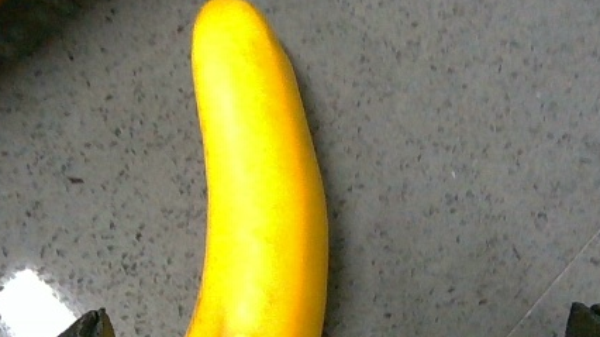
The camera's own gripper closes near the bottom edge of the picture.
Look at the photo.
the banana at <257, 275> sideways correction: 1.4 centimeters to the left
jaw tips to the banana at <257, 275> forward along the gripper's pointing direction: 5.3 centimeters
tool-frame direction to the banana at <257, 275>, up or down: down
